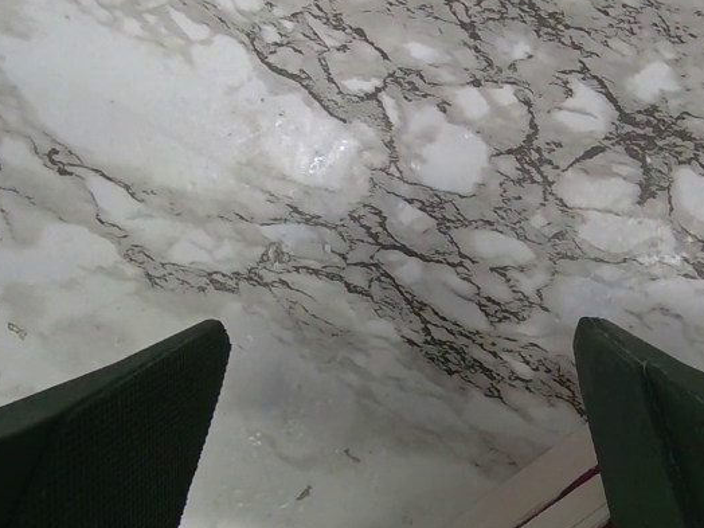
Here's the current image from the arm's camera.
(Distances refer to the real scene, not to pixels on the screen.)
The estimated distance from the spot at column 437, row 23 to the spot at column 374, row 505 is 155 millimetres.
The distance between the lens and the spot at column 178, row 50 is 182 millimetres.
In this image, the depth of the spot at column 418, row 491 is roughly 190 millimetres.
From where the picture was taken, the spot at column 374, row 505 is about 191 millimetres away.
